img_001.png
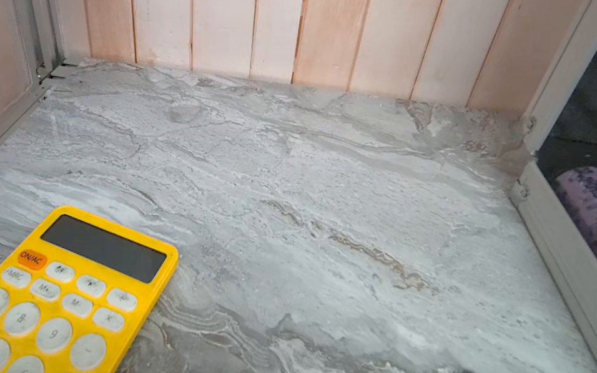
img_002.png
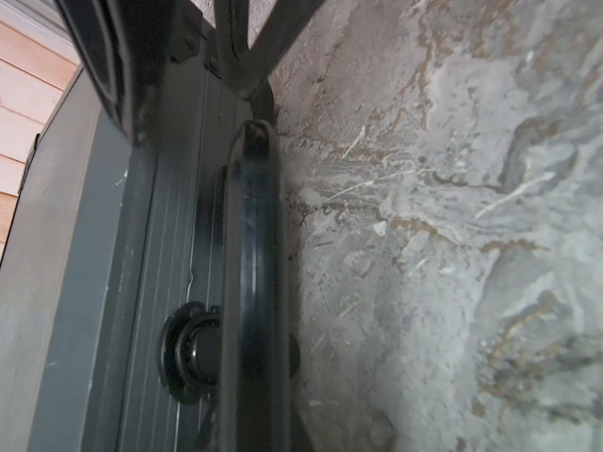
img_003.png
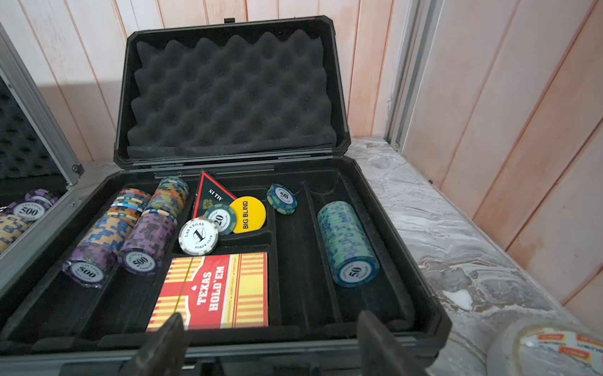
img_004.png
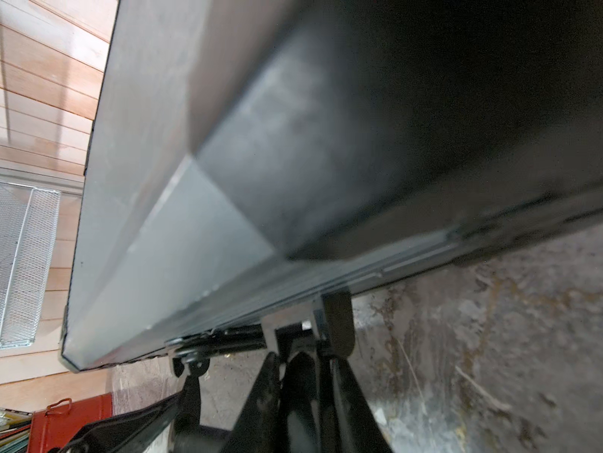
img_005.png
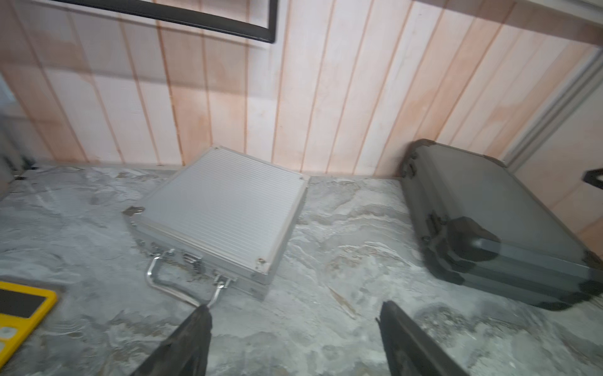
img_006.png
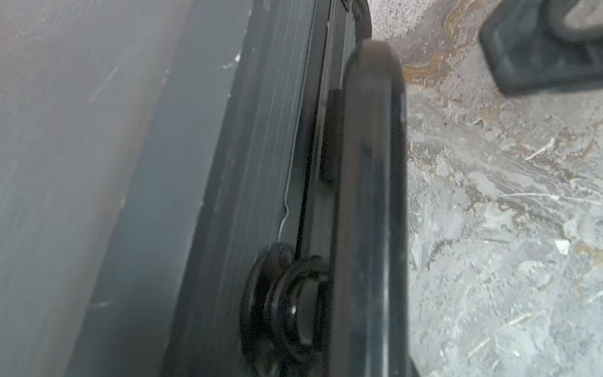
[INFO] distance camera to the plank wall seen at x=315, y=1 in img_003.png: 16 inches
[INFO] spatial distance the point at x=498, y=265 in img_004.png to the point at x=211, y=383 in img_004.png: 10 inches
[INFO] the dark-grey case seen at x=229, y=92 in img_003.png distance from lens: 14 inches
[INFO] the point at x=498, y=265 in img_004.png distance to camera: 3 inches
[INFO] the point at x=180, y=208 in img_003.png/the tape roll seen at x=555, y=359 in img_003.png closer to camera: the tape roll seen at x=555, y=359 in img_003.png
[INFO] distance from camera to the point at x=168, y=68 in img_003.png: 15 inches
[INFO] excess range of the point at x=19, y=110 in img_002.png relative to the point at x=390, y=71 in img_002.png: 10 inches
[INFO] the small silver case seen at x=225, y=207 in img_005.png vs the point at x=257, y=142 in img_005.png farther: the point at x=257, y=142 in img_005.png
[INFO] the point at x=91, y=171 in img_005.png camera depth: 16 inches
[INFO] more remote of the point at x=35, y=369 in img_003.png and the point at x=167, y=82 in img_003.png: the point at x=167, y=82 in img_003.png
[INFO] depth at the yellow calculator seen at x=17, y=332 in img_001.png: 7 inches
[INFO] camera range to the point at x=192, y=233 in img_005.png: 11 inches
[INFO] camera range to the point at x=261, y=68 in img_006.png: 4 inches
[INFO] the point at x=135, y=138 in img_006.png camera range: 4 inches
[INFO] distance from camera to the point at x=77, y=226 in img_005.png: 13 inches
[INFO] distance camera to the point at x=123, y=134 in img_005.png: 16 inches
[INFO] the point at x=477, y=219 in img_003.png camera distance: 15 inches
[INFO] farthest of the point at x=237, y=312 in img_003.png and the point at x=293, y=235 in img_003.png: the point at x=293, y=235 in img_003.png
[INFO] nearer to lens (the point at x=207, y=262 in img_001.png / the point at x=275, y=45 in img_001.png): the point at x=207, y=262 in img_001.png
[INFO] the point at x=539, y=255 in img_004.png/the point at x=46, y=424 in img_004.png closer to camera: the point at x=539, y=255 in img_004.png
